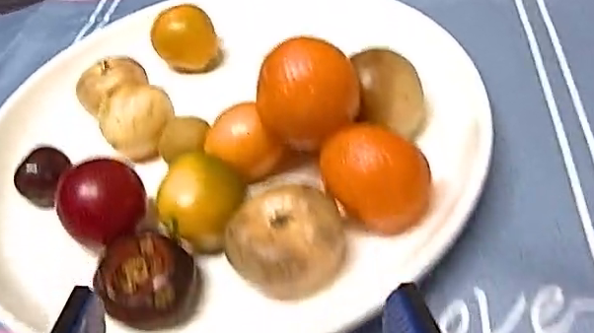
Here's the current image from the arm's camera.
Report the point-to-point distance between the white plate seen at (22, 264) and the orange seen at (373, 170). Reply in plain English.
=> Straight line: 0.160 m.
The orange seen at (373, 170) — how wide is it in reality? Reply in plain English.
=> Just about 0.046 m.
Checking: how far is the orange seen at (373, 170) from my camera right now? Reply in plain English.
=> I'd estimate 0.219 m.
